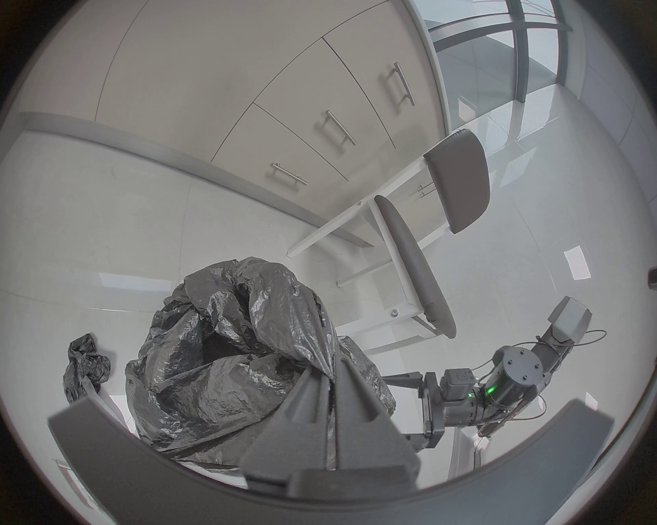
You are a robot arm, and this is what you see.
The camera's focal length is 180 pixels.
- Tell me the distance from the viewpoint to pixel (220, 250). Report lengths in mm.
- 482 millimeters
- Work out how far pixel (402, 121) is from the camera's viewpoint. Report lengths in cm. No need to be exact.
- 46 centimeters
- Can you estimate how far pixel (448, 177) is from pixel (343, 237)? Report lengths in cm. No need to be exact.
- 81 centimeters
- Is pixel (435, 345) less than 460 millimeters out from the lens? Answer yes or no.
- No
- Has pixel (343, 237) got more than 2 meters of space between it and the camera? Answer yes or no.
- No
